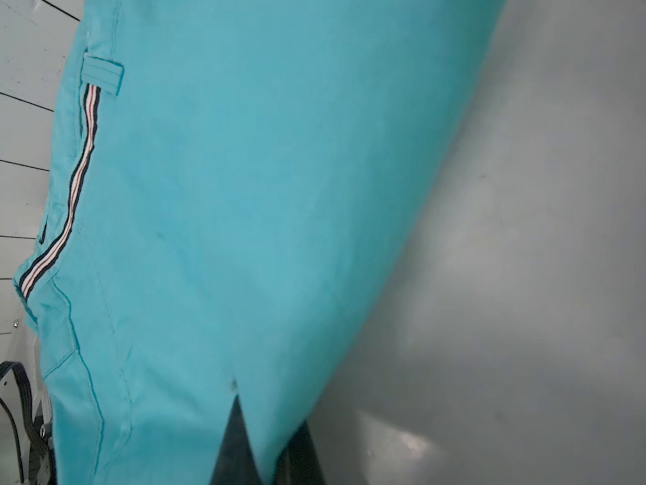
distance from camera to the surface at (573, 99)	7.2 cm.
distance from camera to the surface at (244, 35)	10.0 cm.
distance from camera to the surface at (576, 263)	7.0 cm.
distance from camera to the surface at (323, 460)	9.8 cm.
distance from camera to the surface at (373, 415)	9.2 cm.
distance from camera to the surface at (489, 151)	7.7 cm.
